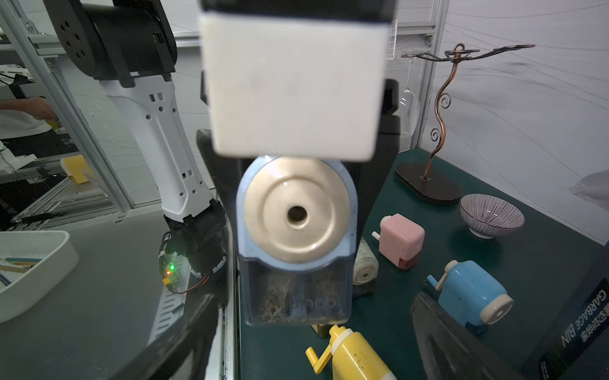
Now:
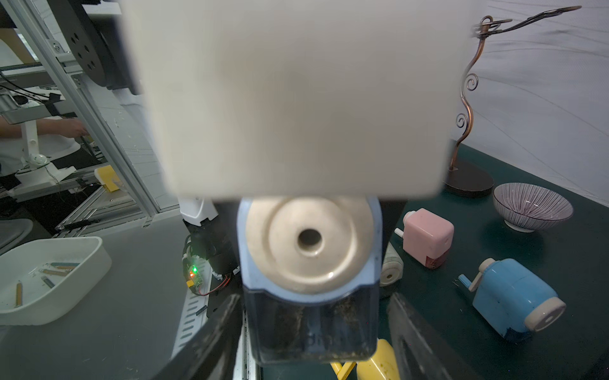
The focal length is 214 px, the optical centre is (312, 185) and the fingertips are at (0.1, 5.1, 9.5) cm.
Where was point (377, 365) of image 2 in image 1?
[351, 355]
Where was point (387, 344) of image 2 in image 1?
[360, 335]
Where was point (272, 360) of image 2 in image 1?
[261, 323]
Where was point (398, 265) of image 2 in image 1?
[374, 264]
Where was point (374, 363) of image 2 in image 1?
[348, 353]
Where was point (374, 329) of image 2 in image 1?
[348, 298]
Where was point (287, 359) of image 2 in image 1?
[274, 322]
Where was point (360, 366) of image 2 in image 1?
[335, 357]
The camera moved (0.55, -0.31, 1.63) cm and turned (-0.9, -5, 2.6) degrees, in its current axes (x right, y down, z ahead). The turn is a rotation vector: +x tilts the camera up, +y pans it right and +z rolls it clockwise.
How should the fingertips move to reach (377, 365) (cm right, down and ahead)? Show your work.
Same point in image 1: (351, 355)
Lens distortion: small
Without the rotation = (351, 355) rotated by (0.9, 5, -2.6) degrees = (378, 351)
Parallax in y = 351 - 365 = -14 px
Pixels from centre = 351 - 185 = 166 px
Depth = (focal length × move down - pixels from centre × move ahead) / parallax = (214 × (-0.31) - 166 × 1.63) / (-14) = (-66.34 - 270.58) / (-14) = -336.92 / (-14) = 24.1 cm
Right of the camera ≈ 7.3 cm
Down from the camera ≈ 19.0 cm
From the fingertips = (right, down, depth) - fingertips = (7.3, 19.0, 24.1) - (0.1, 5.1, 9.5) = (7.2, 13.9, 14.6) cm
Between the fingers? no
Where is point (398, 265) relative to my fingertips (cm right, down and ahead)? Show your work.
Same point in image 1: (374, 264)
Lens distortion: small
Without the rotation = (374, 264) rotated by (0.9, 5, -2.6) degrees = (398, 259)
Parallax in y = 259 - 265 = -6 px, too small to triangulate
Depth ≈ 32.2 cm
Right of the camera ≈ 12.9 cm
Down from the camera ≈ 11.3 cm
From the fingertips = (right, down, depth) - fingertips = (12.9, 11.3, 32.2) - (0.1, 5.1, 9.5) = (12.8, 6.2, 22.7) cm
Between the fingers? no
